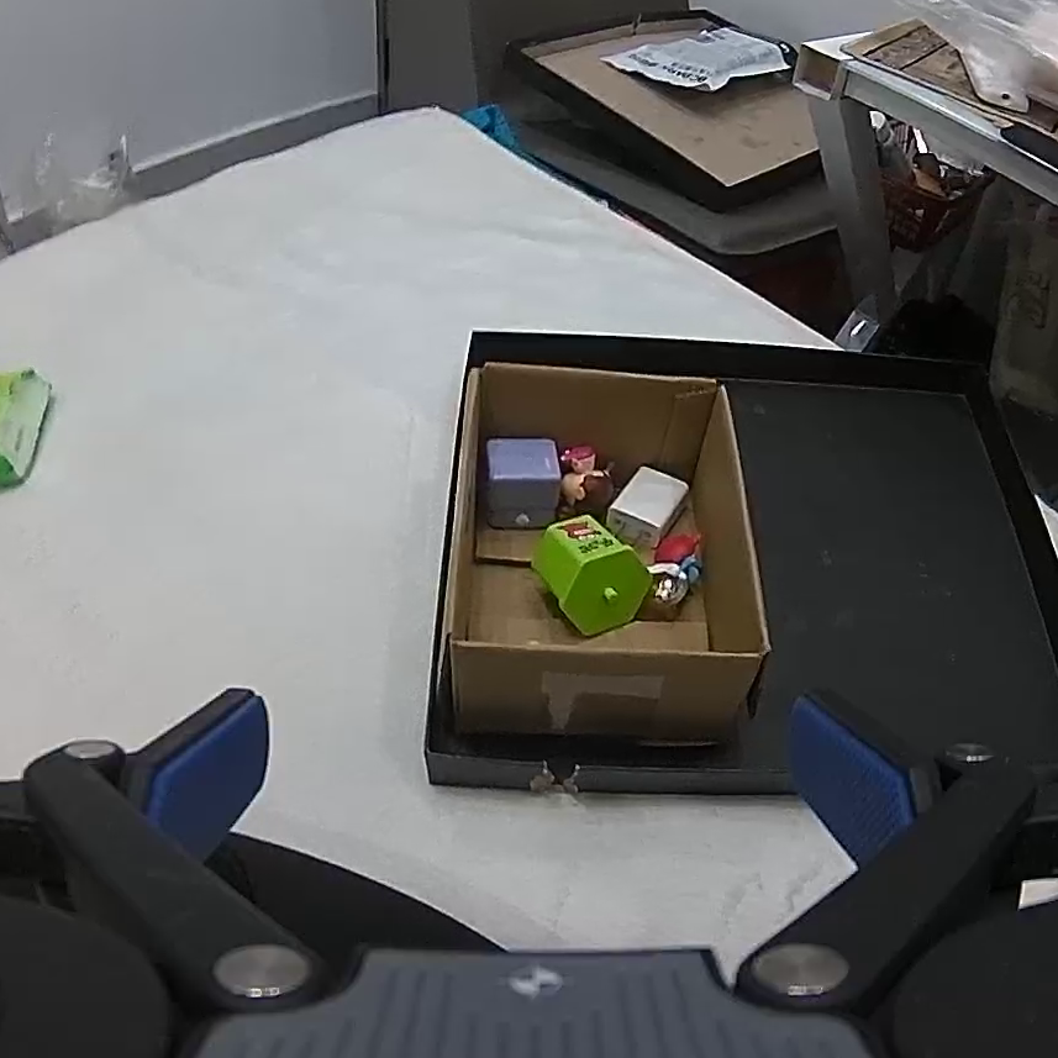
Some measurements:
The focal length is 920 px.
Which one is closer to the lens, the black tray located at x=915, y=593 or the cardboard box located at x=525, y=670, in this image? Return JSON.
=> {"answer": "cardboard box"}
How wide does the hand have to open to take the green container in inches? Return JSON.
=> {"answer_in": 2.0}
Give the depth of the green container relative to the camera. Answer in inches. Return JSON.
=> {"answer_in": 19.5}
